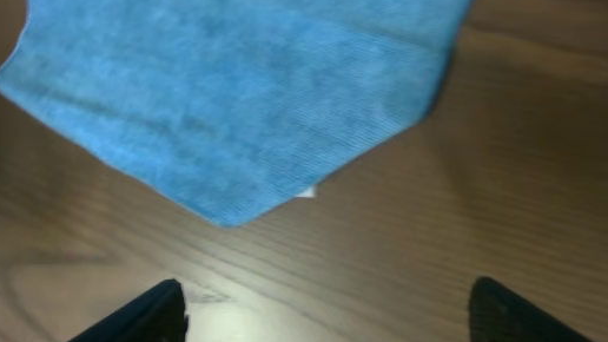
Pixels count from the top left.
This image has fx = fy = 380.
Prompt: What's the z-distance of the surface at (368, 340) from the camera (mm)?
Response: That's 223 millimeters.

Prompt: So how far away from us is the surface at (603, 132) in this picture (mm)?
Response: I'd estimate 200 millimeters.

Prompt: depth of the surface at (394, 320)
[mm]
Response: Around 220 millimeters.

